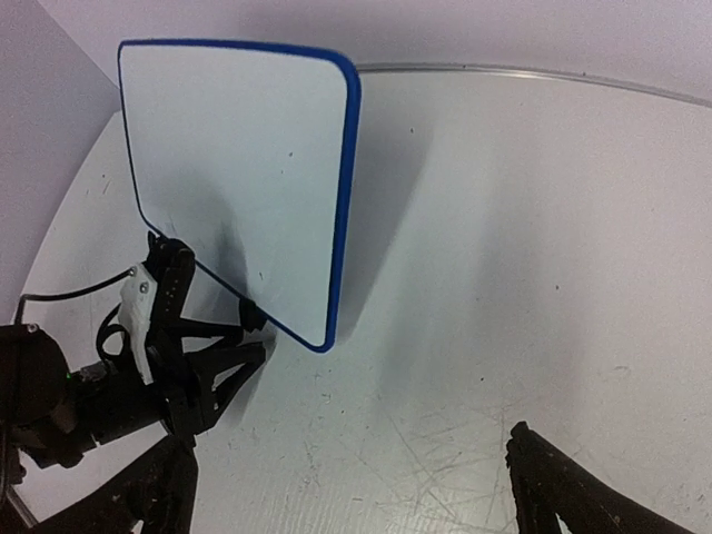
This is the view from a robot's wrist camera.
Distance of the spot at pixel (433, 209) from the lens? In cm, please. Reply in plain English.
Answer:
Its depth is about 33.5 cm.
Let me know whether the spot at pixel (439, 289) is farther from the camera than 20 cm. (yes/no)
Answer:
yes
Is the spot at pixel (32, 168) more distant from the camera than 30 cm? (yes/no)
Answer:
yes
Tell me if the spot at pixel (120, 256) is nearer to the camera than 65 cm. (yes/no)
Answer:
yes
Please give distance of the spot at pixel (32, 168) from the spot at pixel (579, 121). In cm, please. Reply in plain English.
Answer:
It comes to 84.6 cm.
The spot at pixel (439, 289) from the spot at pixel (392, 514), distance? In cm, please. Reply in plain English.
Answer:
It's about 18.1 cm.
